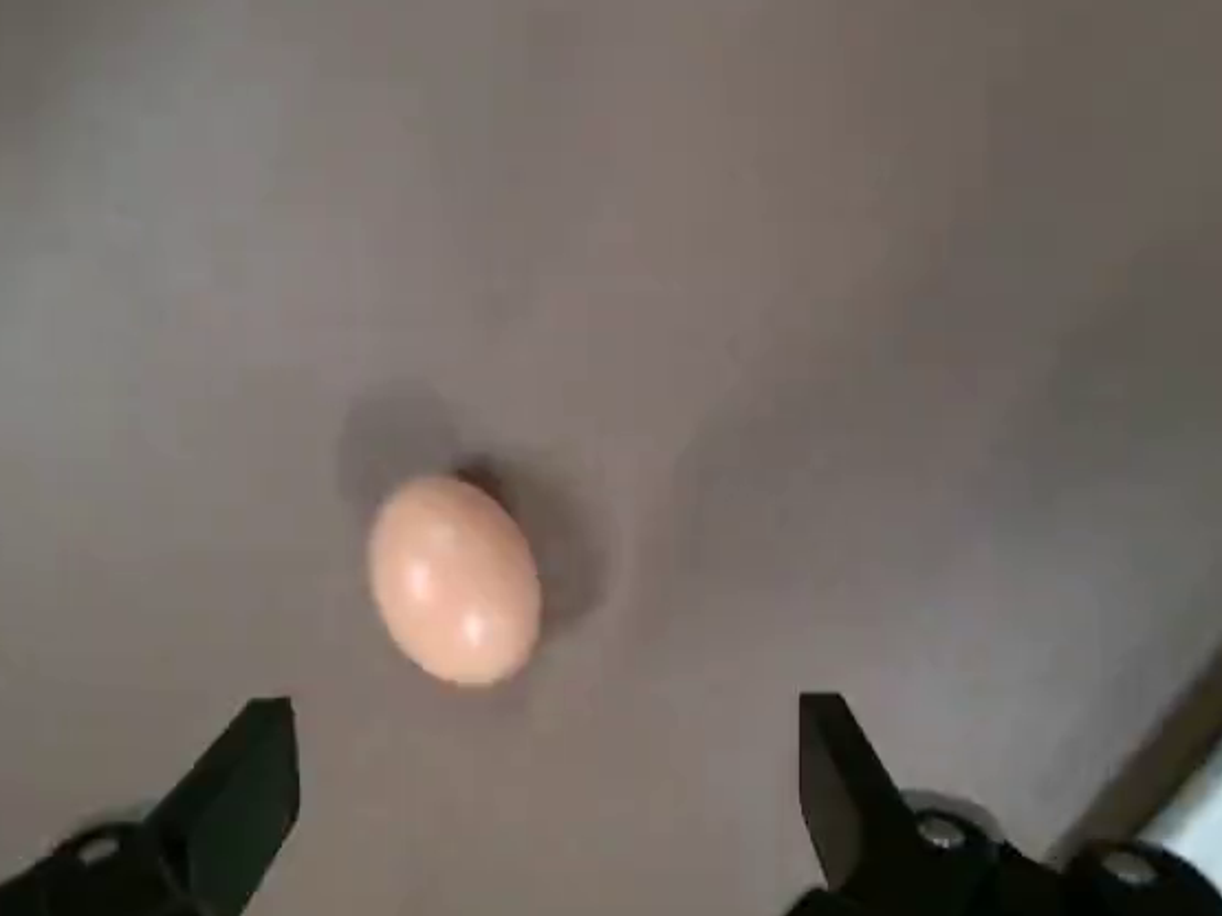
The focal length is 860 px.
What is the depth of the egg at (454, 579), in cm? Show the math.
True span: about 5.4 cm
Edges: (454, 478), (454, 681)
Span in the image = 681 - 478 = 203 px
Depth = focal length * true span / span in the image = 860 * 5.4 / 203 = 22.9 cm
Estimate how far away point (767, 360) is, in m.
0.241
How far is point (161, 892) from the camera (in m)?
0.085
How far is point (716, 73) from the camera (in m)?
0.226
